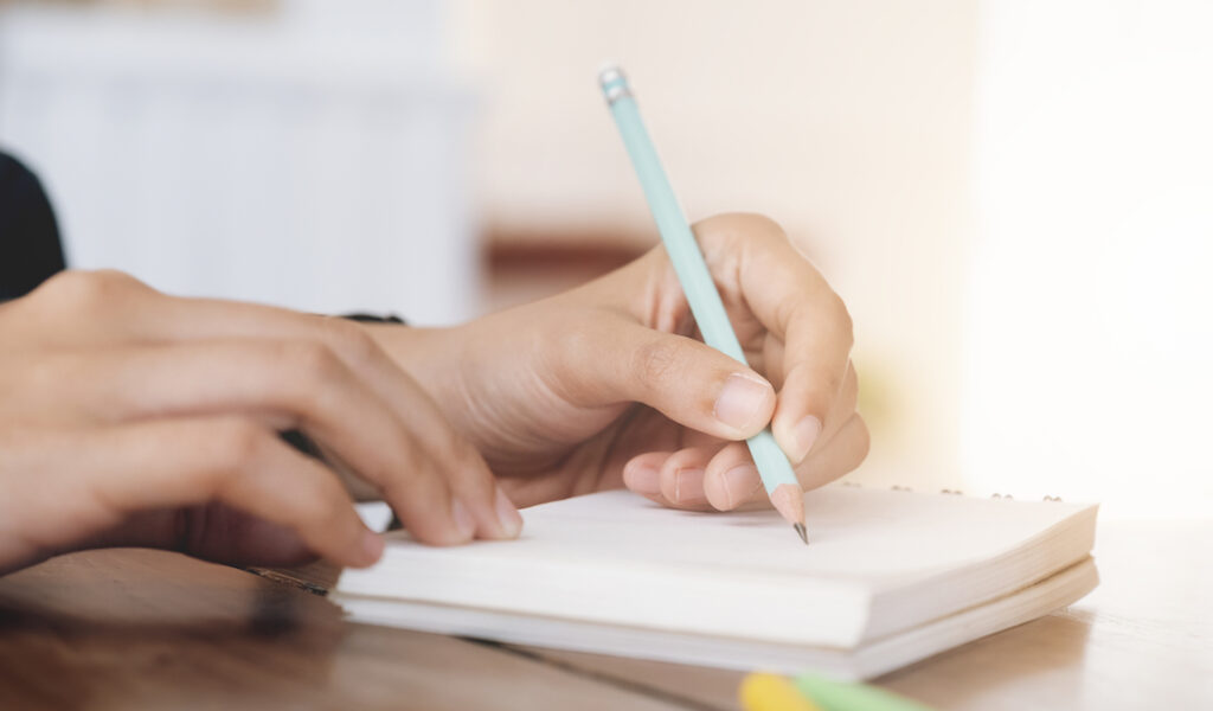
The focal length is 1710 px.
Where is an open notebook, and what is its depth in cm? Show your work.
Pixel: (745, 576)
Edges: (333, 595), (1091, 570)
Span in pixels = √((1091 - 333)² + (595 - 570)²) = 758 px
True span ≈ 18.2 cm
Depth = focal length · true span / span in pixels = 1710 · 18.2 / 758 = 41.1 cm
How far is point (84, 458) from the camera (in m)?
0.397
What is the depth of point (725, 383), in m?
0.483
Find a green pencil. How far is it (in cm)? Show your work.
Pixel: (697, 286)
Edges: (609, 66), (806, 540)
Span in pixels = √((806 - 609)² + (540 - 66)²) = 513 px
True span ≈ 15.9 cm
Depth = focal length · true span / span in pixels = 1710 · 15.9 / 513 = 53.0 cm
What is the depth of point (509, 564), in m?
0.406
